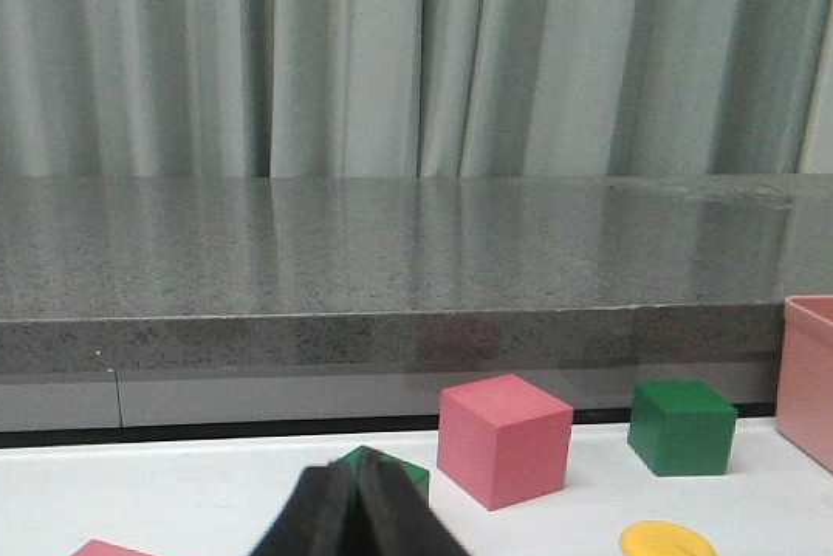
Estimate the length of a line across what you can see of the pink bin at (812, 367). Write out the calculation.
True span ≈ 11.2 cm
Edge pixels: (810, 296), (810, 454)
Apparent span = 454 - 296 = 158 px
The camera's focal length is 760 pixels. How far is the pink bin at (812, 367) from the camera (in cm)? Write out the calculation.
Distance = focal length · true span / apparent span = 760 · 11.2 / 158 = 53.9 cm
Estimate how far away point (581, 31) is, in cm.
112.6
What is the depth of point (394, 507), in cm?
10.0
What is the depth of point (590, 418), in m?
0.58
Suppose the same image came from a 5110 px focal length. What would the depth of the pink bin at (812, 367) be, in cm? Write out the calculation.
Distance = focal length · true span / apparent span = 5110 · 11.2 / 158 = 362.2 cm
